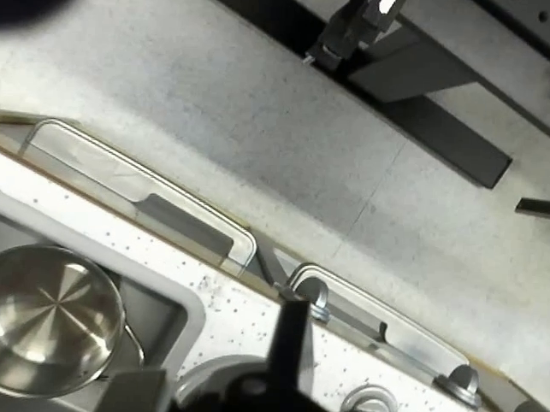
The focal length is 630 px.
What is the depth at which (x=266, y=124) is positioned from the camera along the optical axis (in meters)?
1.154

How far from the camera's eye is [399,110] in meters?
1.129

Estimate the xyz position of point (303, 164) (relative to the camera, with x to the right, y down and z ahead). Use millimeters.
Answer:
(54, -76, 1165)

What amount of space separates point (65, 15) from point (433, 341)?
0.805m

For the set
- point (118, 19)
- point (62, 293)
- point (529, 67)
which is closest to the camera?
point (529, 67)

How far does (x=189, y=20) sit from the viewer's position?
1.128 m

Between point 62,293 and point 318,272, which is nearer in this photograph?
point 62,293

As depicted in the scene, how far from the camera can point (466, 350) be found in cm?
121.8

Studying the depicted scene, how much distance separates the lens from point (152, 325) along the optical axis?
58.3 cm

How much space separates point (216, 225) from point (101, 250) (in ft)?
0.652

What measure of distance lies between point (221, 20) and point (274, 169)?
270 millimetres

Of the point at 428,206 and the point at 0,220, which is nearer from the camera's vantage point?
the point at 0,220

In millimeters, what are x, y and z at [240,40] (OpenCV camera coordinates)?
(-55, -287, 1137)

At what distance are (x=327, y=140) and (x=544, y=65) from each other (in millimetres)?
759

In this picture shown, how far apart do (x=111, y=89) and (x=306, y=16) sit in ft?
1.161

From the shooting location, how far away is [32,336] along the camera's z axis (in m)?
0.564

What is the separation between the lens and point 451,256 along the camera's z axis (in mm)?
1196

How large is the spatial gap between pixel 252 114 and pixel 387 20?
31.12 inches

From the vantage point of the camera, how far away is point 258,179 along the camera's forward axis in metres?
1.162

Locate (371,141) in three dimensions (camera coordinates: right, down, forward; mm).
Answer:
(181, -121, 1168)

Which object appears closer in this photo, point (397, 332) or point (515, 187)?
point (397, 332)

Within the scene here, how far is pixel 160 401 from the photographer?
0.358 feet

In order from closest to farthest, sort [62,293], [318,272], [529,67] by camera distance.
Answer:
[529,67] → [62,293] → [318,272]
